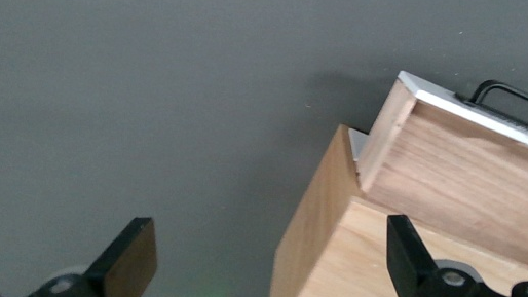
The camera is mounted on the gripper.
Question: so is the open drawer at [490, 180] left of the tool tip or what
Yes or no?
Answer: No

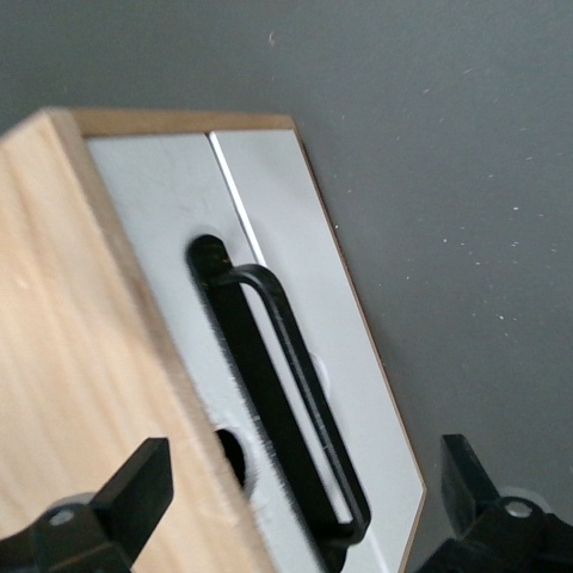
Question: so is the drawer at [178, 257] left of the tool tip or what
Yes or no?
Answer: Yes

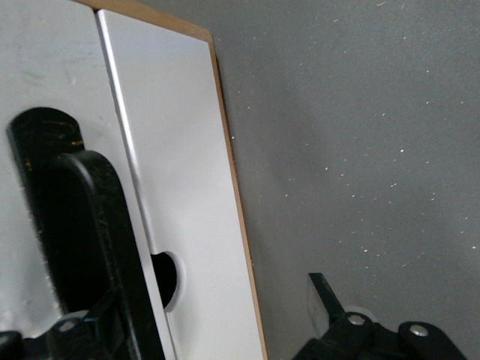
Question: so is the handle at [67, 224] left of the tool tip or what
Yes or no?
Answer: Yes

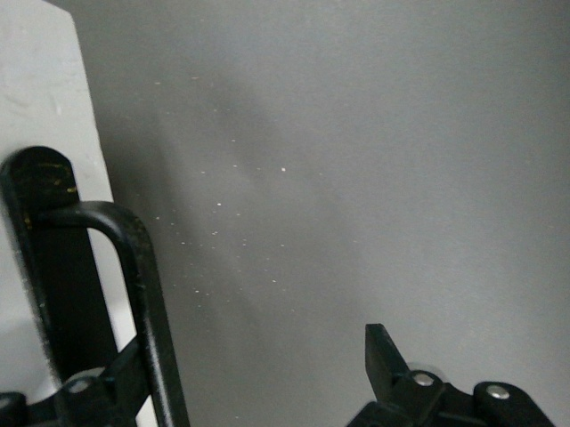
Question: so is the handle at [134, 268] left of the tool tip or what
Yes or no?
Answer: Yes

